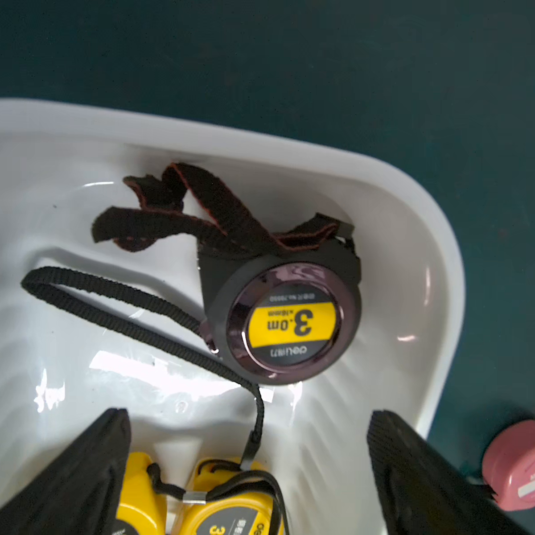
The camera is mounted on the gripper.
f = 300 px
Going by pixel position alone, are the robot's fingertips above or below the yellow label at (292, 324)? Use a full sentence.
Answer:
In the image, the robot's fingertips are below the yellow label at (292, 324).
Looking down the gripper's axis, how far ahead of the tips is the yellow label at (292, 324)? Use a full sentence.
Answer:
Looking down the gripper's axis, the fingertips are behind the yellow label at (292, 324) by 3 cm.
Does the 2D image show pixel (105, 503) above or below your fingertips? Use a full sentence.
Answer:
Pixel (105, 503) appears below the fingertips in the 2D image.
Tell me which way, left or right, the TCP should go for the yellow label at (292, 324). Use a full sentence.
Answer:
To reach the yellow label at (292, 324), the hand has to go right.
